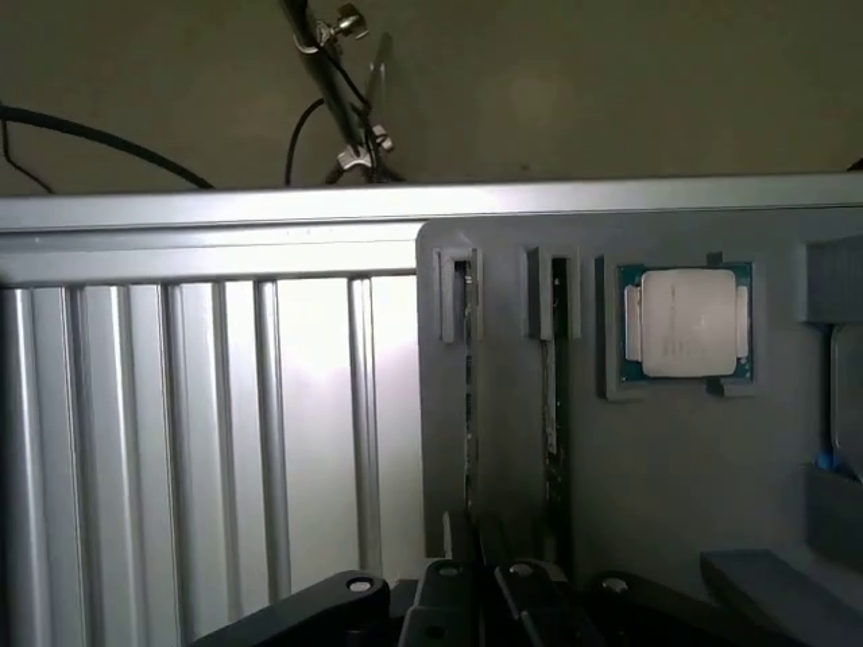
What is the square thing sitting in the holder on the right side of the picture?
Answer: A computer processor
Quick one: depth of the object located at (674, 487)? In m, please.
Answer: 0.218 meters
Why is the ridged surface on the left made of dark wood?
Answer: It isn't dark wood; it's a shiny silver, metallic-looking surface.
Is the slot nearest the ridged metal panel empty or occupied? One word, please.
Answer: Occupied
What's the minimum gripper opening that fits around the processor located at (688, 325)? In m, please.
Answer: 0.051 meters
